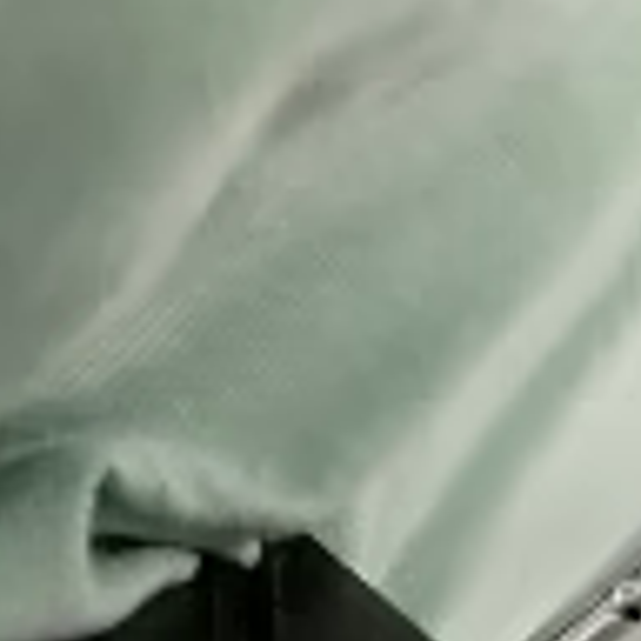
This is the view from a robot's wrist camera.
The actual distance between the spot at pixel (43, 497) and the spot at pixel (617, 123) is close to 8.3cm.
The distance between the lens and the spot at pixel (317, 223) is 15.8cm.
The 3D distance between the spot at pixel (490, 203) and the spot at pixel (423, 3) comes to 4.0cm.
